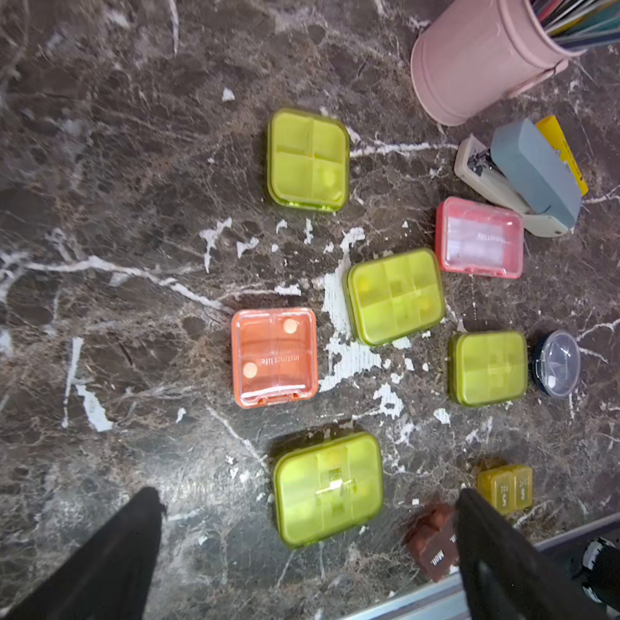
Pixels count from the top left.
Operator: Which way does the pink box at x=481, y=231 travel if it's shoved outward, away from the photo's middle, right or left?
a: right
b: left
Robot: a
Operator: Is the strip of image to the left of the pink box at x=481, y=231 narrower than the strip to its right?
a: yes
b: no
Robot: b
